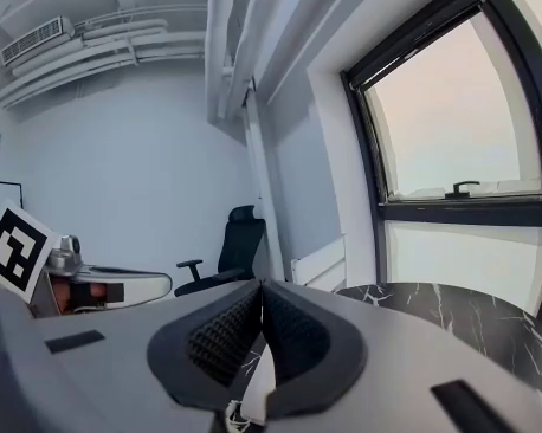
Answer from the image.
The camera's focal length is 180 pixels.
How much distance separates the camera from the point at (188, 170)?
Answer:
The depth is 172 cm.
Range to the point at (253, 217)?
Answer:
Approximately 165 cm.
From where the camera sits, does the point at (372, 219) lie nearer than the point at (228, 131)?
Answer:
Yes.
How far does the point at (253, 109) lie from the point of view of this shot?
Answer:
The point at (253, 109) sits about 138 cm away.
